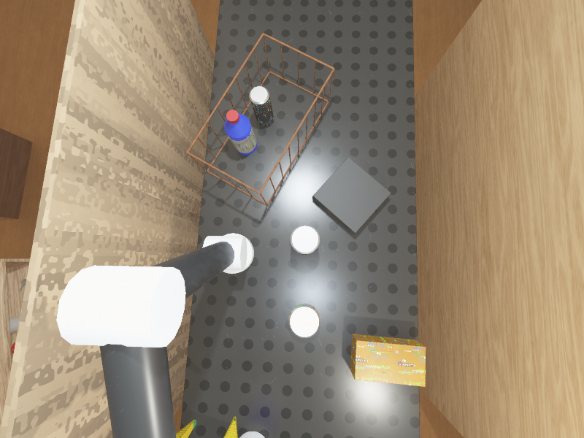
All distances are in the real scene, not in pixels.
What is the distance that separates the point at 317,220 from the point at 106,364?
60.6 centimetres

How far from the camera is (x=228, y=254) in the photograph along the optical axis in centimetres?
62.1

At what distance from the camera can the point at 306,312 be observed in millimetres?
747

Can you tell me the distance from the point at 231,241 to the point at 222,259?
4.55 inches

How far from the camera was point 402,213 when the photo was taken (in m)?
0.810

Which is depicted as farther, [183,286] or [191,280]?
[191,280]

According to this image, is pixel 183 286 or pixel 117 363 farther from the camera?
pixel 183 286

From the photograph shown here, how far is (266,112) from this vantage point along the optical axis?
0.782 metres

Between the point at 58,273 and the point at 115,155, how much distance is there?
0.932 feet

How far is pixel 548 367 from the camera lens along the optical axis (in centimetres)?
64.9

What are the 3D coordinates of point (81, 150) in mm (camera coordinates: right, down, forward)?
(-412, -134, 548)

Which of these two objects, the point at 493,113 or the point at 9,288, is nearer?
the point at 493,113

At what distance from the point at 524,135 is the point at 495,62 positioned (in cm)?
29.8

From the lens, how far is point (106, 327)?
27.4cm

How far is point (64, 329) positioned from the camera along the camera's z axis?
0.276 meters

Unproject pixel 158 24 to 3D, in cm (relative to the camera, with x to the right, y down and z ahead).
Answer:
(-38.4, -56.1, 80.8)

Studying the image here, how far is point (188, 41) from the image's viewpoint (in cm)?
101.2
